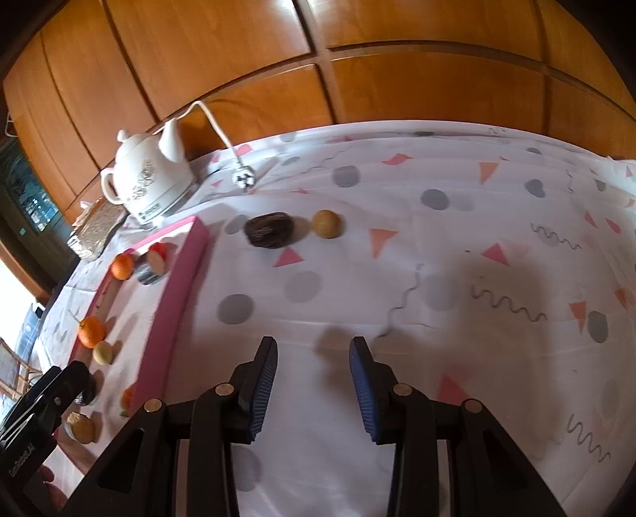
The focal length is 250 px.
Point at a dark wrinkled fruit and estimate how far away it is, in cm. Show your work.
Position in the image: (270, 230)
Edges: (247, 237), (293, 226)
Apparent span = √((293 − 247)² + (237 − 226)²) = 47 px
Actual span ≈ 4.2 cm
Distance = focal length × actual span / apparent span = 250 × 4.2 / 47 = 22.3 cm
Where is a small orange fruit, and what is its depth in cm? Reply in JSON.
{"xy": [122, 266], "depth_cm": 26.9}
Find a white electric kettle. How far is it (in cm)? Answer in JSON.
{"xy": [151, 173], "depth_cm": 31.7}
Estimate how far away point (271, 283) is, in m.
0.20
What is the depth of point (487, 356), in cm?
11.6
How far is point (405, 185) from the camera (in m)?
0.23
